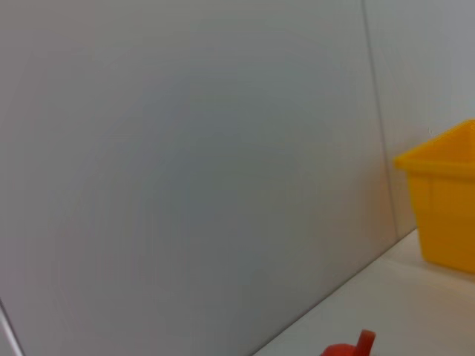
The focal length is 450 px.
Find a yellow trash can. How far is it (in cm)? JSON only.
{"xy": [439, 167], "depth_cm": 40.6}
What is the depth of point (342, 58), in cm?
44.0
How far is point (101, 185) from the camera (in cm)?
30.6
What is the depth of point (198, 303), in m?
0.361
